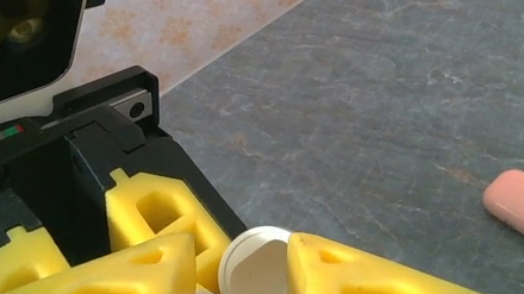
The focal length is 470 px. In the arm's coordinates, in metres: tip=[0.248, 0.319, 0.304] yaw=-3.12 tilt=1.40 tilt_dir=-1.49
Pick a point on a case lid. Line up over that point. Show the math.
Case lid: at (264, 274)
Spot straight below the gripper: (244, 259)
Gap right in the picture ≈ 0.003 m
Gap up in the picture ≈ -0.001 m
Picture right, in the arm's axes = (cos(yaw), sin(yaw)) = (cos(-3.12), sin(-3.12)) = (-1.000, -0.022)
Picture up, in the arm's axes = (-sin(yaw), cos(yaw)) = (0.022, -1.000)
Move = gap right × picture right + gap up × picture up = 0.003 × (-1.000, -0.022) + (-0.001) × (0.022, -1.000) = (-0.003, 0.001) m
Target = tip + move = (0.248, 0.319) + (-0.003, 0.001) = (0.245, 0.320) m
Length of the move = √((-0.003)² + 0.001²) = 0.003 m
Lined up already (within 0.02 m)? 0.003 < 0.02, so yes
